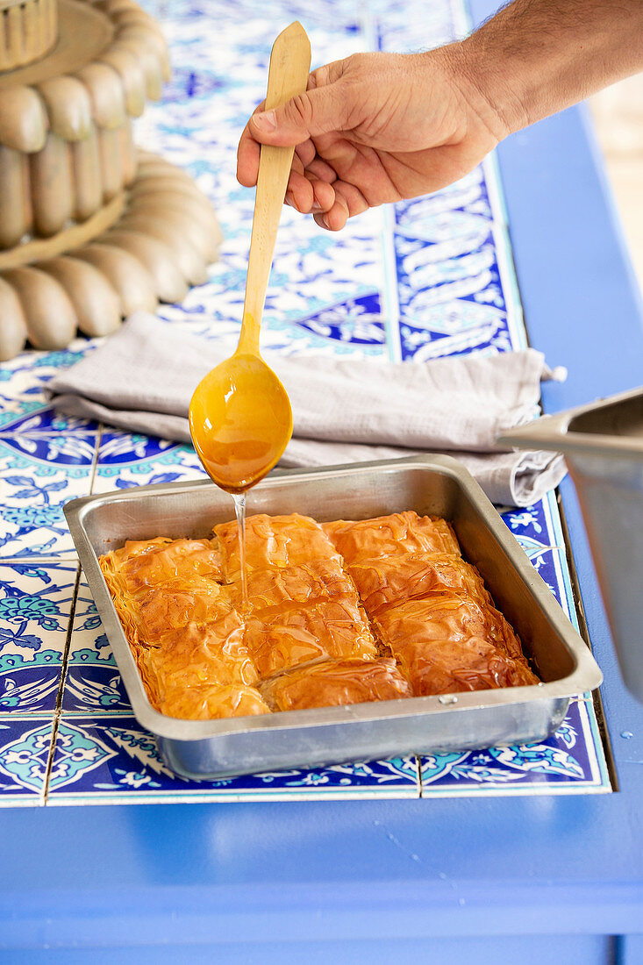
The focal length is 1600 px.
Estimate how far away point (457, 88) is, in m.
0.997
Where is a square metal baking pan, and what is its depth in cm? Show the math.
Pixel: (362, 718)
Edges: (88, 575), (597, 668)
Size in pixels = √((597 − 88)² + (668 − 575)²) = 517 px
True size ≈ 25.9 cm
Distance from the camera = focal length × true size ÷ size in pixels = 1600 × 25.9 ÷ 517 = 80.2 cm
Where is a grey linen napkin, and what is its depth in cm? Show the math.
Pixel: (332, 402)
Edges: (65, 370), (563, 463)
Size in pixels = √((563 − 65)² + (463 − 370)²) = 507 px
True size ≈ 34.5 cm
Distance from the camera = focal length × true size ÷ size in pixels = 1600 × 34.5 ÷ 507 = 108.9 cm
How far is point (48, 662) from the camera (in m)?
0.860
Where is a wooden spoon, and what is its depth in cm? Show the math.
Pixel: (243, 380)
Edges: (232, 492), (294, 25)
Size in pixels = √((294 − 232)² + (492 − 25)²) = 471 px
True size ≈ 26.2 cm
Distance from the camera = focal length × true size ÷ size in pixels = 1600 × 26.2 ÷ 471 = 89.0 cm
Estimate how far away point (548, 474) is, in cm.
99.4
